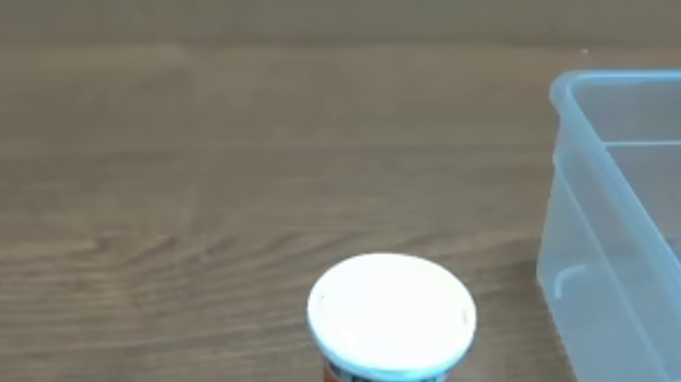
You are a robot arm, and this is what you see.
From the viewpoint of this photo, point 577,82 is 32.5 centimeters away.
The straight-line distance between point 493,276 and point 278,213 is 12.0 centimeters.
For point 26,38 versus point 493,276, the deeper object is point 26,38.
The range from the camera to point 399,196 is 43.0 centimeters.
